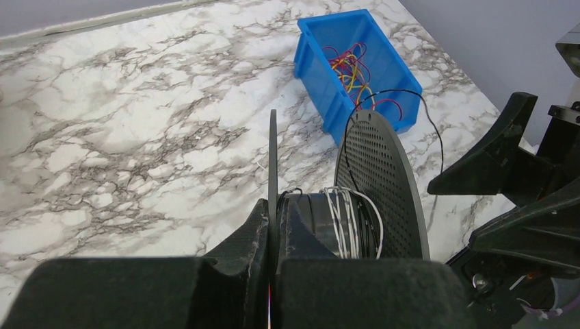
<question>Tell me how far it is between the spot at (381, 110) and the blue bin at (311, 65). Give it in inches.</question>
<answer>6.8 in</answer>
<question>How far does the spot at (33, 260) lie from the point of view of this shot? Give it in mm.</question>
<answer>397 mm</answer>
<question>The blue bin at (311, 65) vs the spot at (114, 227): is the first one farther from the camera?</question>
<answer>yes</answer>
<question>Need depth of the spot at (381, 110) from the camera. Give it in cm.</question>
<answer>60.6 cm</answer>
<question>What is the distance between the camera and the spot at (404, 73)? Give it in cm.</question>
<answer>52.4 cm</answer>
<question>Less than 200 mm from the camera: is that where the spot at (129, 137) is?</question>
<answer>no</answer>
